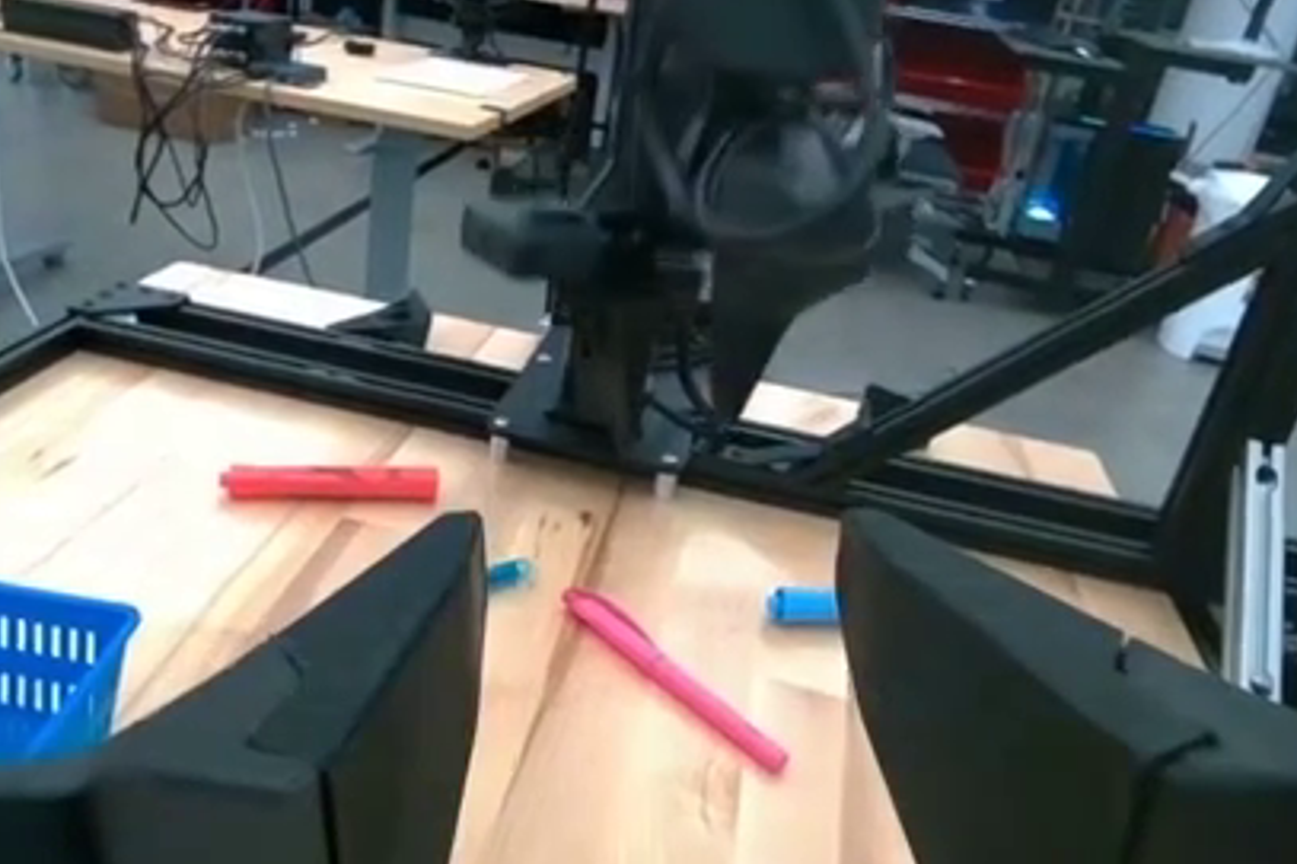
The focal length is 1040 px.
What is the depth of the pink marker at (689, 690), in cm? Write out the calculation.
Physical size ≈ 13.7 cm
Endpoints: (569, 590), (782, 767)
Size in the image = sqrt((782 - 569)^2 + (767 - 590)^2) = 277 px
Depth = focal length * physical size / size in the image = 1040 * 13.7 / 277 = 51.4 cm
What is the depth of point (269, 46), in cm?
200.8
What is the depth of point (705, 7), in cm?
28.9
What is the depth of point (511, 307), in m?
2.905
